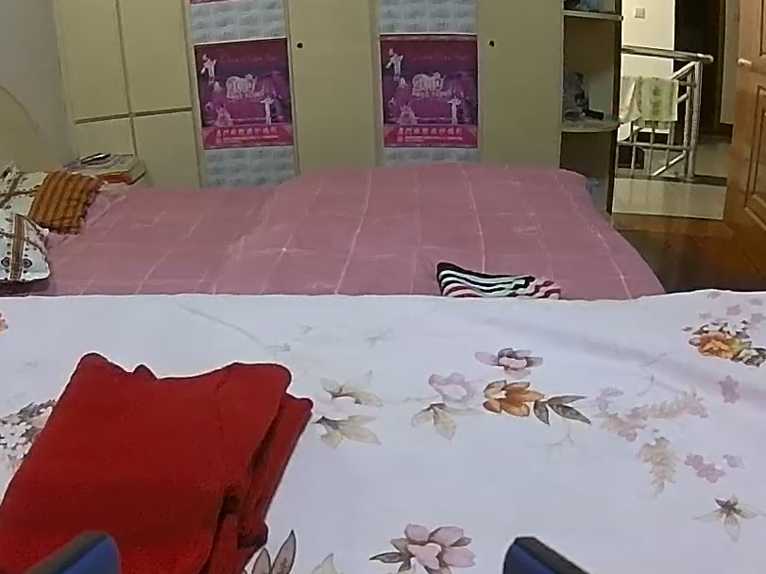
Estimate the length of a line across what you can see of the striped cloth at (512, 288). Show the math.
Physical size ≈ 24.4 cm
Endpoints: (437, 278), (561, 295)
Size in pixels = sqrt((561 - 437)^2 + (295 - 278)^2) = 125 px
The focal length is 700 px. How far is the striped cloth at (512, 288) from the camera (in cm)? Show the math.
Depth = focal length * physical size / size in pixels = 700 * 24.4 / 125 = 136.6 cm
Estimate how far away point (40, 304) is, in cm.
81.7
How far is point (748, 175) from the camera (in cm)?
289.8
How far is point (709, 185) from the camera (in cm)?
401.4
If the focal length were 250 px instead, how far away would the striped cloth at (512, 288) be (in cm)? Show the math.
Depth = focal length * physical size / size in pixels = 250 * 24.4 / 125 = 48.8 cm
